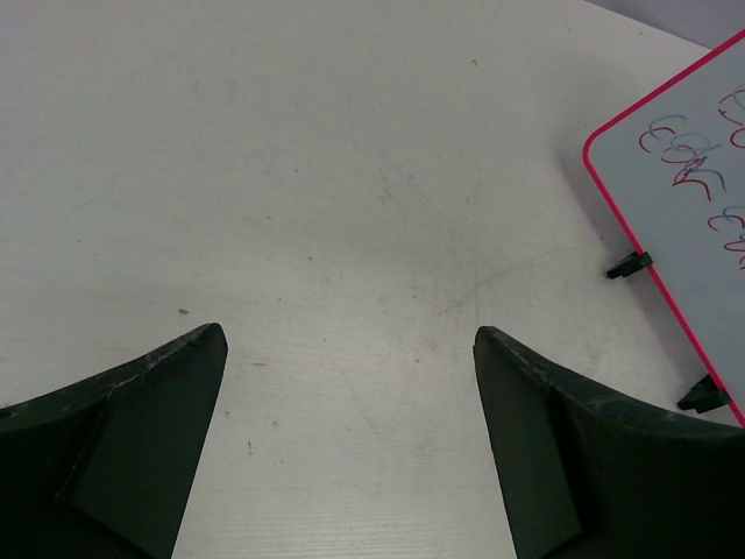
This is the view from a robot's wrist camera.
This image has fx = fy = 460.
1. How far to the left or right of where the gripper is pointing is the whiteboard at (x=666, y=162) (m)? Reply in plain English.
The left-right offset of the whiteboard with respect to the end effector is 0.292m to the right.
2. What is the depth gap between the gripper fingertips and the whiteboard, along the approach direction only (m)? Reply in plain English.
Only counting the approach direction, the whiteboard is forward of the fingertip plane by 0.283m.
